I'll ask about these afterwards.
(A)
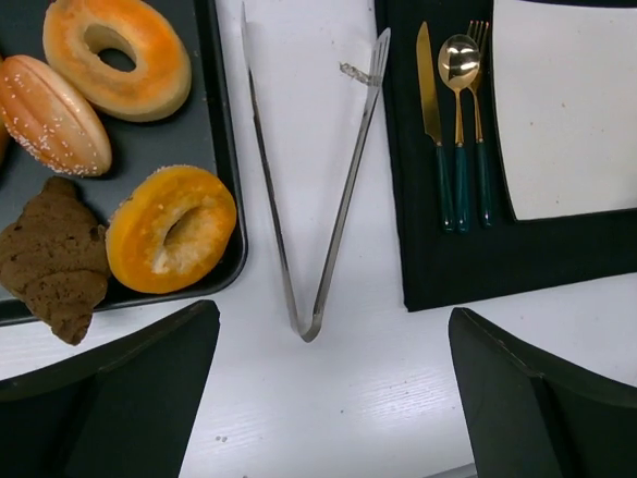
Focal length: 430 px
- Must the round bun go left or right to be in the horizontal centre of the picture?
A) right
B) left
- A)
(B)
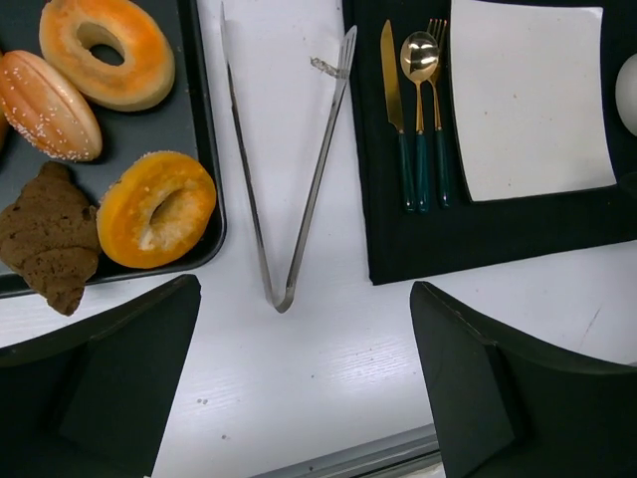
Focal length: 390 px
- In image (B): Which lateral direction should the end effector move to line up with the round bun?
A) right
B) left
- B)
